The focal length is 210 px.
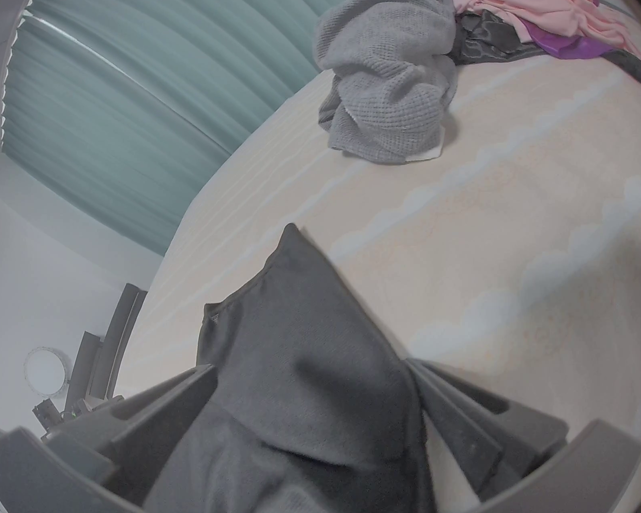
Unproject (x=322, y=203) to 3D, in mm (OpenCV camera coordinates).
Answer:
(2, -48, 188)

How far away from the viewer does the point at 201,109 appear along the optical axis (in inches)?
39.11

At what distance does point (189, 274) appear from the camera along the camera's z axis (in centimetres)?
36.4

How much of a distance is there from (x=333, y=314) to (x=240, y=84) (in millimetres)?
1377

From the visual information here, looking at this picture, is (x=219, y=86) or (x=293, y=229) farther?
(x=219, y=86)

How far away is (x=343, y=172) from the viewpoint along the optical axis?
0.193 metres

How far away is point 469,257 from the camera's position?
0.090m

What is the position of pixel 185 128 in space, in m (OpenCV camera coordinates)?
(-0.852, -0.837, 1.057)

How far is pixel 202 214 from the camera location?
1.922 feet

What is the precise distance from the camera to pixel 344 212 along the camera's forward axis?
0.536ft

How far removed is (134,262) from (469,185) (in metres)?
2.657

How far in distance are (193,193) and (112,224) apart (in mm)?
1147

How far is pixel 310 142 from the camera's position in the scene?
0.291 m

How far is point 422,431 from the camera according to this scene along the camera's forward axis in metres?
0.062

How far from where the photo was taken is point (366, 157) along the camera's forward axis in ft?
0.539

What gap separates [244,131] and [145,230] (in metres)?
1.485

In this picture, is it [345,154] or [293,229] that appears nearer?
[293,229]

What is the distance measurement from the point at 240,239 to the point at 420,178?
0.227 metres

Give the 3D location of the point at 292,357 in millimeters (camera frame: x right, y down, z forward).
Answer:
(-16, 58, 112)

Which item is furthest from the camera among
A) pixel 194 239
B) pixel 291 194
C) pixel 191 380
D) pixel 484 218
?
pixel 194 239

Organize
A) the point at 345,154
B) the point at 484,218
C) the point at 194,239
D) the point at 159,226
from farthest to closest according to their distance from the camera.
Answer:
the point at 159,226
the point at 194,239
the point at 345,154
the point at 484,218

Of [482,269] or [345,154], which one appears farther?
[345,154]

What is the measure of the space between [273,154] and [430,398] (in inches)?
17.27
